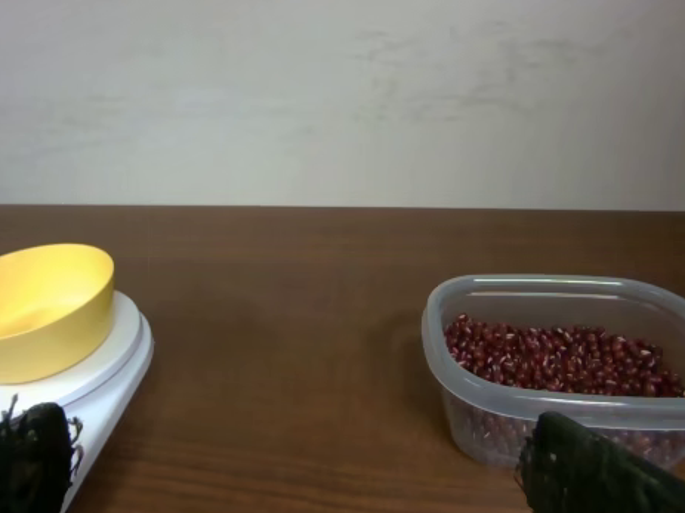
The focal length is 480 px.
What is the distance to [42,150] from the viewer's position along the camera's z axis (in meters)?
0.621

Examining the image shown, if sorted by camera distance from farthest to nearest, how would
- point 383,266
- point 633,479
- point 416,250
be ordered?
point 416,250 > point 383,266 > point 633,479

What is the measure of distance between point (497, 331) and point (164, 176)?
486 millimetres

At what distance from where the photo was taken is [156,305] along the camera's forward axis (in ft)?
1.440

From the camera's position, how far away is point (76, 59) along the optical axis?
561 millimetres

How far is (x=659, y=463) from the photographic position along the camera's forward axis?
0.265 metres

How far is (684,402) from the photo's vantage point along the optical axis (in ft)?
0.773

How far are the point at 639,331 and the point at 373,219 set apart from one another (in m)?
0.331

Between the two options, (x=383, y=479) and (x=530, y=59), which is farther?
(x=530, y=59)

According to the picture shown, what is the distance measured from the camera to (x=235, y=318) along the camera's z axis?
16.53 inches

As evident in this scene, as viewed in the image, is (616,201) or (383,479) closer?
(383,479)

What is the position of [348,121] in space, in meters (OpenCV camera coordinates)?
(0.006, -0.163, 0.583)

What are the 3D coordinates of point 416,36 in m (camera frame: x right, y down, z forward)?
(0.080, -0.242, 0.534)

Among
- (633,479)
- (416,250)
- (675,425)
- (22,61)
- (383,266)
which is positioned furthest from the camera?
(22,61)

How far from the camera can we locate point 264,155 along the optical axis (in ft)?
1.998

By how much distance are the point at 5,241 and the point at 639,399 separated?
0.649m

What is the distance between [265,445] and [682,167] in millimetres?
575

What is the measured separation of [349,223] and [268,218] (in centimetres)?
10.6

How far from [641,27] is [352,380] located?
1.562 ft

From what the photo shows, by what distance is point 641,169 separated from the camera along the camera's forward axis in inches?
23.35

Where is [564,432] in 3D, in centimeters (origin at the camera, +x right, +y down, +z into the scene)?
(3.9, 3.1, 8.7)

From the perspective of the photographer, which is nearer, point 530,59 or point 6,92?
point 530,59

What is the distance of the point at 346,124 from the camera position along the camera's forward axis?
1.918ft
